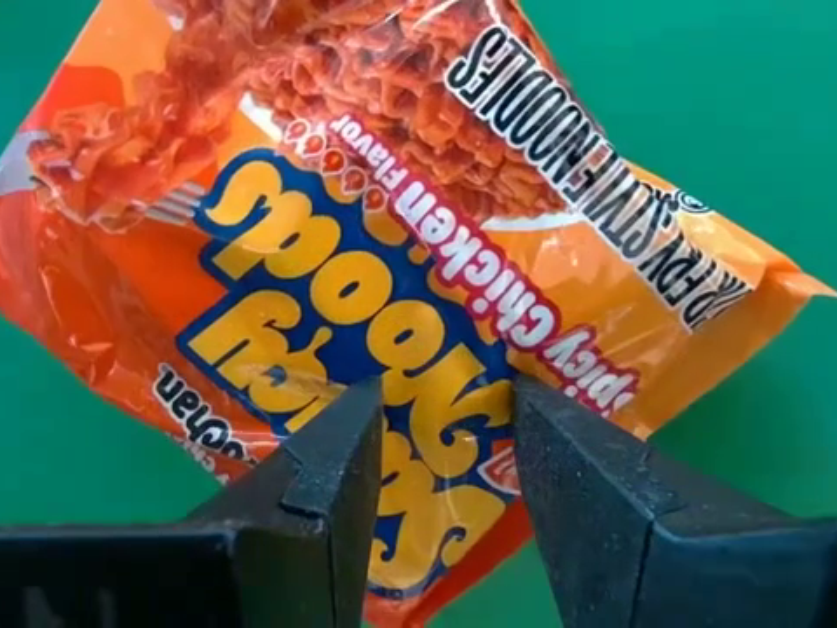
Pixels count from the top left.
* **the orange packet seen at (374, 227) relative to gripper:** left: 2 centimetres, up: 3 centimetres, forward: 0 centimetres
